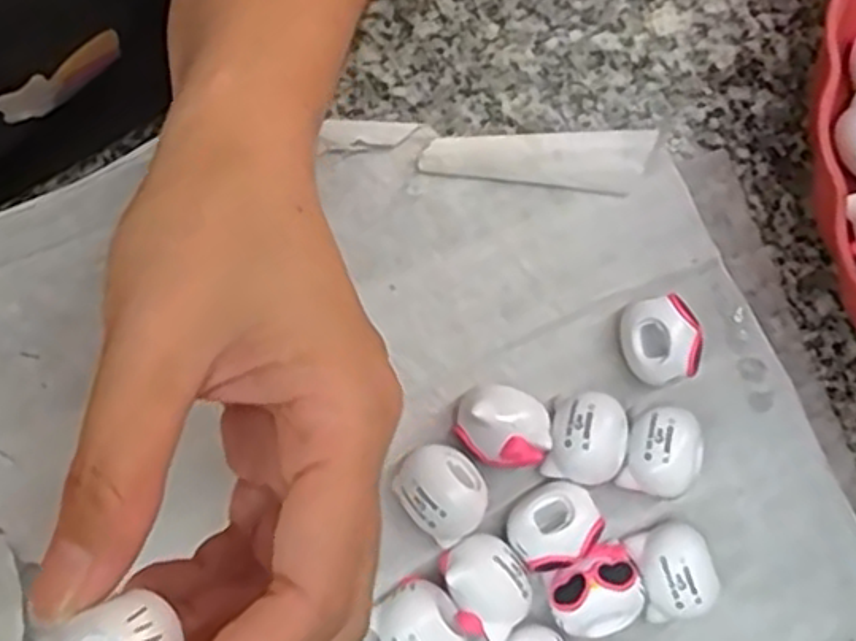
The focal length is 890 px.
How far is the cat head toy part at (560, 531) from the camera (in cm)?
24.6
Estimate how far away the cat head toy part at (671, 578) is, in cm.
24.9
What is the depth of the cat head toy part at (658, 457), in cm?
25.2
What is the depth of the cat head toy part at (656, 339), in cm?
25.5
